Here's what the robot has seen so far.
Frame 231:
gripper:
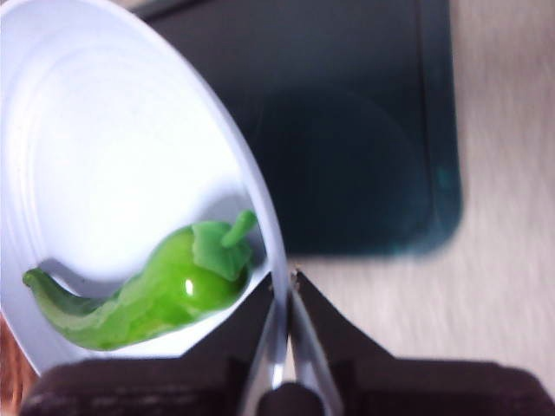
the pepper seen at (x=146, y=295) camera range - 5.2 inches
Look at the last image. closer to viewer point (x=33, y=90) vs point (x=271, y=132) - Point (x=33, y=90)
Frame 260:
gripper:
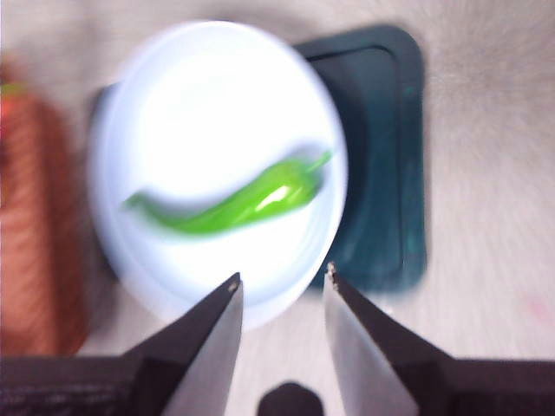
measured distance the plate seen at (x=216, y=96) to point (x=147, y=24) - 3.7 inches
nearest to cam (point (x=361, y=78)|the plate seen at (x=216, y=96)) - Point (x=361, y=78)
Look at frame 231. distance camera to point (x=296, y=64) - 8.4 inches
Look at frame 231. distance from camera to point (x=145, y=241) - 6.7 inches
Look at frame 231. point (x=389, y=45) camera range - 7.4 inches
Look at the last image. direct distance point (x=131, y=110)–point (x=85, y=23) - 4.5 inches
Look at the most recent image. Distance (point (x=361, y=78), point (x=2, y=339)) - 13.5 inches
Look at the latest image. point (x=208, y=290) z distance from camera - 11.3 inches
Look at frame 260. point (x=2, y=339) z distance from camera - 12.5 inches
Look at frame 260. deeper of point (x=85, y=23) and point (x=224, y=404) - Point (x=85, y=23)
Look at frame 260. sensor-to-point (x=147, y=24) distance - 12.0 inches
